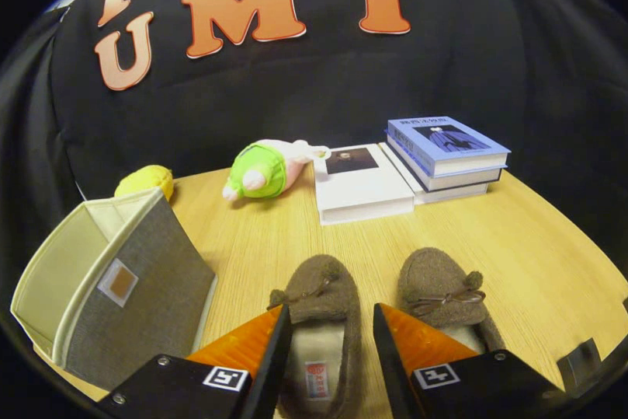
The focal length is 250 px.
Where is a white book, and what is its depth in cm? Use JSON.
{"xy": [361, 189], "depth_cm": 42.0}
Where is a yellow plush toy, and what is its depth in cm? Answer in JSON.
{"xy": [154, 175], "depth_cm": 49.0}
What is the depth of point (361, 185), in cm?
43.4
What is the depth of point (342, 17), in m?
0.53
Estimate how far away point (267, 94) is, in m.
0.65
